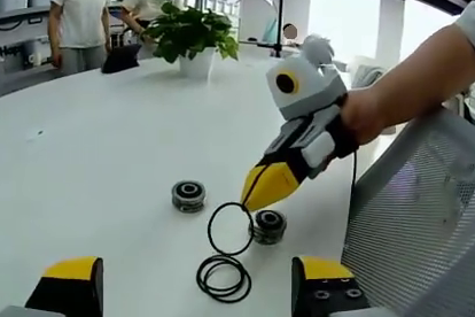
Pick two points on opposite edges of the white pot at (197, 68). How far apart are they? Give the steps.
True size ≈ 12.0 cm
Edges: (180, 63), (211, 63)
Size in the image = 211 - 180 = 31 px
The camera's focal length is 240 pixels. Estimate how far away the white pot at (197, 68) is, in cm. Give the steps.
Depth = focal length × true size / size in the image = 240 × 12.0 / 31 = 92.9 cm
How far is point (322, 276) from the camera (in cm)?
8.5
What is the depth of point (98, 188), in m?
0.31
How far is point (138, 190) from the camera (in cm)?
31.4
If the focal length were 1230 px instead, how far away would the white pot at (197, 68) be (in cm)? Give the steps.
Depth = focal length × true size / size in the image = 1230 × 12.0 / 31 = 476.1 cm
